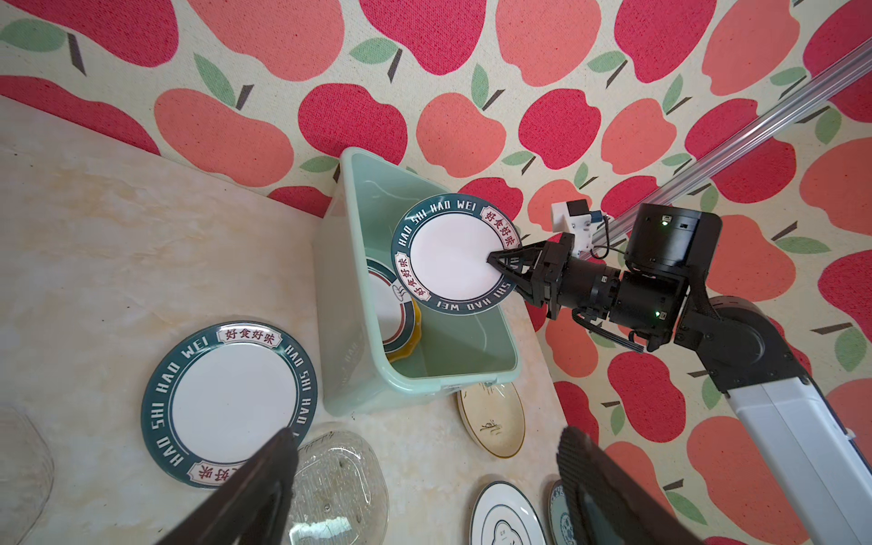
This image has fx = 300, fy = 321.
gripper goes 9.1 cm forward, fingertips past the plate at (231,384)? Format: JSON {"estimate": false}
For the plate at (231,384) to come in line with the fixed gripper, does it have to move right? Format: JSON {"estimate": true}
For the gripper to distance itself from the mint-green plastic bin at (464,353), does it need to move left or right? Format: JSON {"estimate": "left"}
